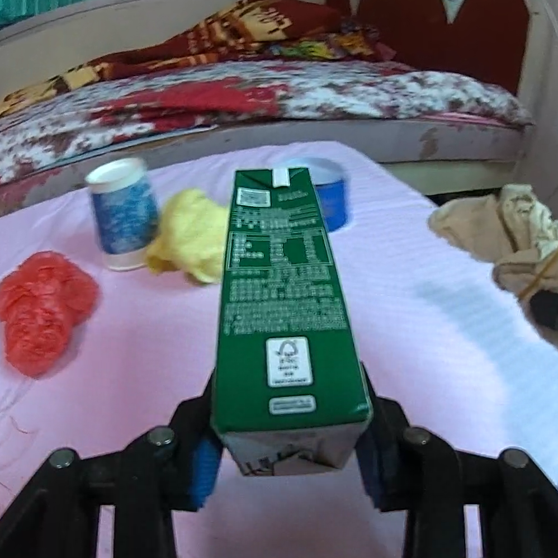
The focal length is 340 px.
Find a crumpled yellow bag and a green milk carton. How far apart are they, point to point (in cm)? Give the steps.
Crumpled yellow bag: pixel (189, 237), depth ≈ 24.2 cm
Green milk carton: pixel (284, 296), depth ≈ 9.5 cm
Gap in the image plane ≈ 8.1 cm
Depth gap = 24.2 − 9.5 = 14.7 cm
Straight-line distance = √(gap in the image plane² + depth gap²) = √(8.1² + 14.7²) = 16.8 cm
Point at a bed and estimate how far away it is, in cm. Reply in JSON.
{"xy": [242, 100], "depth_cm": 50.6}
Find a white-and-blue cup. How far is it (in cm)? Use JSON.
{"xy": [122, 214], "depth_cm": 25.6}
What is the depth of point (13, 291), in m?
0.191
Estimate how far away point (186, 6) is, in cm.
133.2
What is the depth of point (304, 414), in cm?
7.1
